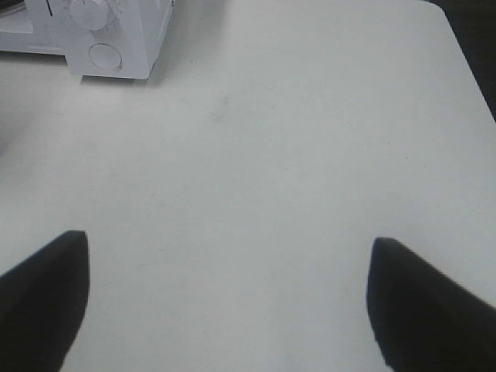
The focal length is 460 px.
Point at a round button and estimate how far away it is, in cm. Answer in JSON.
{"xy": [104, 56], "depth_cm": 50.7}
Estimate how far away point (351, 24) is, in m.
0.638
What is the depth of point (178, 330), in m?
0.346
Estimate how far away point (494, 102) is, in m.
1.636
